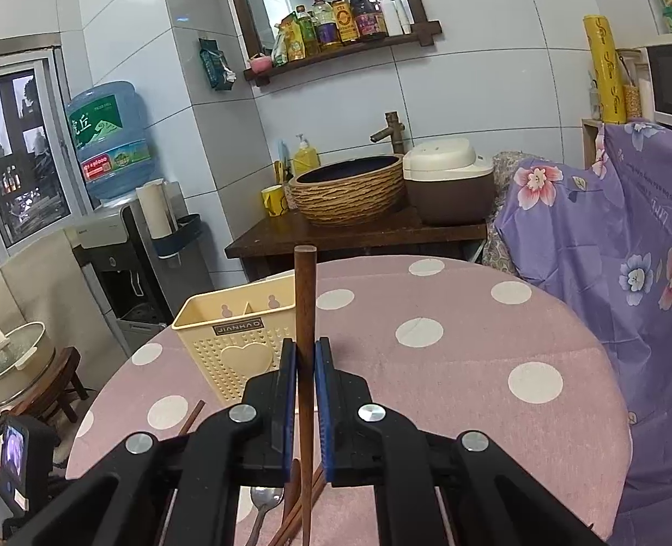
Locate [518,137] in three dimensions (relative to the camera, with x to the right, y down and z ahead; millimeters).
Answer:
(682, -488, 1030)

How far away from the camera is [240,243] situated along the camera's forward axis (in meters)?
1.060

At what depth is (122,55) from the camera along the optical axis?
2.788 feet

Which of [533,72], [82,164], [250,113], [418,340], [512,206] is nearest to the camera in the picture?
[418,340]

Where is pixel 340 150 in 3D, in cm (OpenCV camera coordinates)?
(2.3, -47.8, 125.4)

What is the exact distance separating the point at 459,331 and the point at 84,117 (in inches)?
44.96

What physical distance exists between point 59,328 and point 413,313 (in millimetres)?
1137

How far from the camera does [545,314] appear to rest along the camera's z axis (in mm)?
431

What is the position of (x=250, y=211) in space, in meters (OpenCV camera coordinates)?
(-0.313, -0.228, 1.201)

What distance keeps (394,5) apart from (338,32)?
0.227 meters

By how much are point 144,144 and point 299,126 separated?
0.607m

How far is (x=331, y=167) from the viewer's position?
1185 millimetres

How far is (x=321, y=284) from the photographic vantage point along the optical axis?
0.679 metres

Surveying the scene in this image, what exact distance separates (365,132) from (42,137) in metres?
1.269

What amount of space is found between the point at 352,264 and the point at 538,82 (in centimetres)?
98.1

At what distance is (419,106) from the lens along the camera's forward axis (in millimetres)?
1089

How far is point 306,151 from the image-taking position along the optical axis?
4.049 feet

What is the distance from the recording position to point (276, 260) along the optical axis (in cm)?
107.2

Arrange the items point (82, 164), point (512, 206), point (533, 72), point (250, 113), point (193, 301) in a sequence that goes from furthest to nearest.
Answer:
point (250, 113) → point (533, 72) → point (82, 164) → point (512, 206) → point (193, 301)

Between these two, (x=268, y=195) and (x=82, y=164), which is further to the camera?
(x=268, y=195)

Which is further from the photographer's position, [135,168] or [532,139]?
[532,139]

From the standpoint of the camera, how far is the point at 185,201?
1.087 m

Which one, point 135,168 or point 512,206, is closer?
point 512,206
